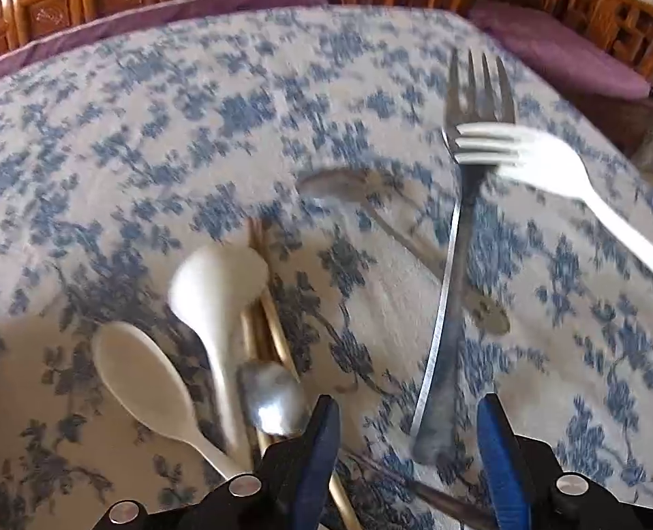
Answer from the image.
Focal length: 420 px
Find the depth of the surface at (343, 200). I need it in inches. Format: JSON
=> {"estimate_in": 10.4}
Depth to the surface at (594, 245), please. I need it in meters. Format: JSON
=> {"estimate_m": 0.255}
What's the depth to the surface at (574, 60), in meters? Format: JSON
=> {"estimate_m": 0.746}
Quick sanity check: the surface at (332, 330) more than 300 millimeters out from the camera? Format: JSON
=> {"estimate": false}
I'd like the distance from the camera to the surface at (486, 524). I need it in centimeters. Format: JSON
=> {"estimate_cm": 14.5}
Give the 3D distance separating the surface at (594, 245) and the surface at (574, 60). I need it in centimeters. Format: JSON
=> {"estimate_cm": 75.7}
